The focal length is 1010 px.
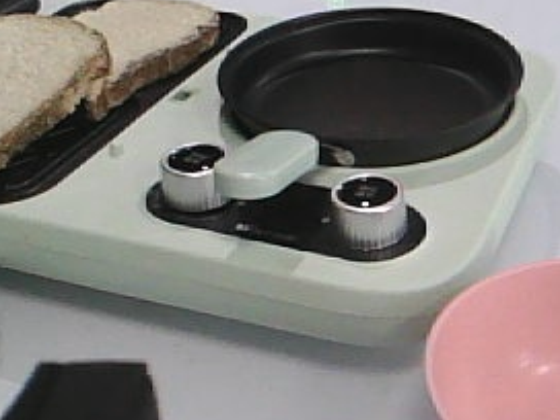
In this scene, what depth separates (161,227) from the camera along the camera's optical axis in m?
0.45

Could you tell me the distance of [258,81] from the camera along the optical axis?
0.57m

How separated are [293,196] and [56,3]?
1.593 ft

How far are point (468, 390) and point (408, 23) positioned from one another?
272mm

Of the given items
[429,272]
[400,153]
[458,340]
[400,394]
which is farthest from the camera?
[400,153]

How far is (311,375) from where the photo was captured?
0.45 meters

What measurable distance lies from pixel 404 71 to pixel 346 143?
0.12m

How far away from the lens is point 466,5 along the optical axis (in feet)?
2.67

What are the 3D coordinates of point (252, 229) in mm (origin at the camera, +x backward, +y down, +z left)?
(-446, 8, 12)

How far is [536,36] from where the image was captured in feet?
2.46

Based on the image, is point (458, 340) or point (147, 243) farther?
point (147, 243)

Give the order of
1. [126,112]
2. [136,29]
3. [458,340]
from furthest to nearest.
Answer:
[136,29]
[126,112]
[458,340]

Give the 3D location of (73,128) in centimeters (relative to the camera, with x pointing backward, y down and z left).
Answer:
(-54.2, -4.3, 10.9)

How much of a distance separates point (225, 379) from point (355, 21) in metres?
0.25

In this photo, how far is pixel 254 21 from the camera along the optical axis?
2.152ft

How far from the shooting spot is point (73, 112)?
554 millimetres

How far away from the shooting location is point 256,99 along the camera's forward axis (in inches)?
21.92

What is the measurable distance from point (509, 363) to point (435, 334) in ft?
0.16

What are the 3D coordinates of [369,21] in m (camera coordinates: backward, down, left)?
(-0.599, -0.113, -0.053)

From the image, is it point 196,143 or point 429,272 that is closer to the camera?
point 429,272

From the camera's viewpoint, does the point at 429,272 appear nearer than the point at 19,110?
Yes

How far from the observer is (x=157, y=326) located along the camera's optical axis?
49.1cm

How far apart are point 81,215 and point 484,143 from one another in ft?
0.64
